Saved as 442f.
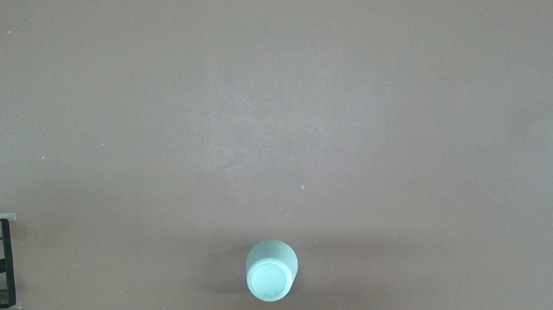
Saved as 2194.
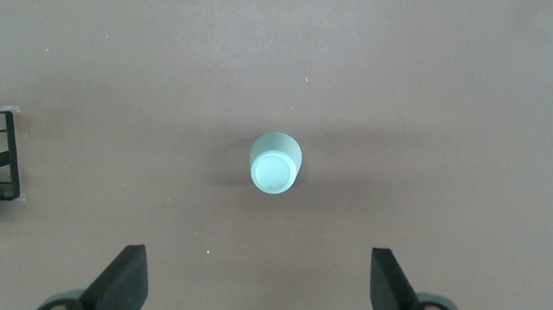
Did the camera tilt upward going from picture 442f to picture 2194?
no
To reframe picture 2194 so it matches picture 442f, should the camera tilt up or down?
up
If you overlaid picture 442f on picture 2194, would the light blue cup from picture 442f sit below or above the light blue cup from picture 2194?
below
